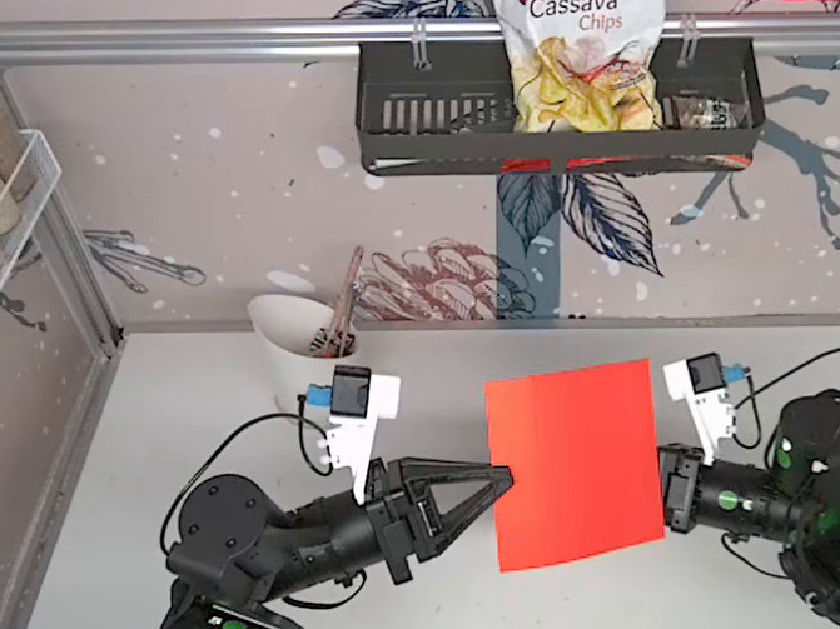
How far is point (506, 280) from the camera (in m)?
1.241
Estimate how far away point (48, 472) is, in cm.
115.0
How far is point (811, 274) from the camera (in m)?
1.247
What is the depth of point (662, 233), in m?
1.200
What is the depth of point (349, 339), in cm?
110.8
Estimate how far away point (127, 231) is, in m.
1.171
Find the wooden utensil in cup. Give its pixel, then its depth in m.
(329, 342), 1.109 m
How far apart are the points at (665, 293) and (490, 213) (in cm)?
27.2
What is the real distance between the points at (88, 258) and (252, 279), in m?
0.207
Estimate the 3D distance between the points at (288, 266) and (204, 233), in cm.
11.4
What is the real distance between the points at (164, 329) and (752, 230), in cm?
81.2
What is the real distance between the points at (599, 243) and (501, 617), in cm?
52.0
